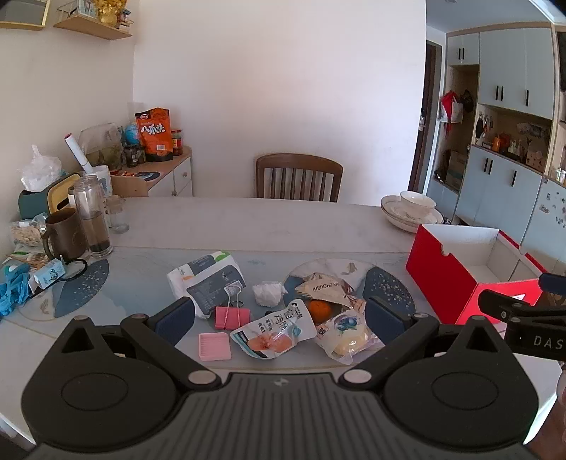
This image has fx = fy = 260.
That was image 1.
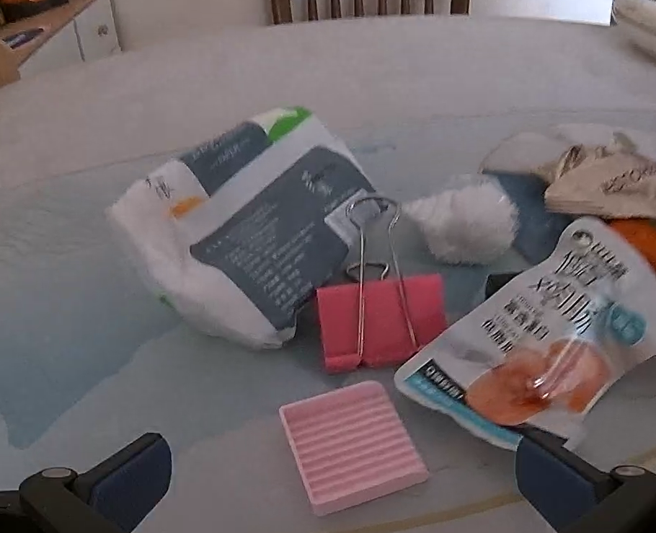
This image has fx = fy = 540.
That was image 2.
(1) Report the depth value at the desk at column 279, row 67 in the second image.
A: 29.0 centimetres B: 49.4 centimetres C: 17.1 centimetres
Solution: B
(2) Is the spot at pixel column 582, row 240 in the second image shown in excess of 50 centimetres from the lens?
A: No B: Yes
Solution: A
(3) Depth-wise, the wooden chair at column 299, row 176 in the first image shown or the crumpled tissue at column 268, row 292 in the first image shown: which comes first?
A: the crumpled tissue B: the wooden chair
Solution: A
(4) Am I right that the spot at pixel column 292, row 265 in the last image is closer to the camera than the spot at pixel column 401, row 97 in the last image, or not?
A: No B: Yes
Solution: B
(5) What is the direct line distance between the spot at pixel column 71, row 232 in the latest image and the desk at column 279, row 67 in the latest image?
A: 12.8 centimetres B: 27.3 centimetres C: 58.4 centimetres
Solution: B
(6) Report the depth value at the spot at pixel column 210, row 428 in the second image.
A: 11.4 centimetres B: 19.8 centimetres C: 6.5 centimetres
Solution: B
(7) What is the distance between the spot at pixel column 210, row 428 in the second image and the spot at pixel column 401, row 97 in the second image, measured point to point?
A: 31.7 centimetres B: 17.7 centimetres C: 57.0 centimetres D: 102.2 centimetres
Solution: A
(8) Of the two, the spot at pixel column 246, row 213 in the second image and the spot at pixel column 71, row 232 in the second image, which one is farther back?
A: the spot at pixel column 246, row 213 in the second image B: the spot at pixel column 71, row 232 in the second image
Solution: B
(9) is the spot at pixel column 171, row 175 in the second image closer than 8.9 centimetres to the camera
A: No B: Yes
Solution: A
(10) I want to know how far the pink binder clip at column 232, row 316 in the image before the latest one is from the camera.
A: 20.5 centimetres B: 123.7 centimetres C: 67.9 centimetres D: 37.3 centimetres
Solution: D
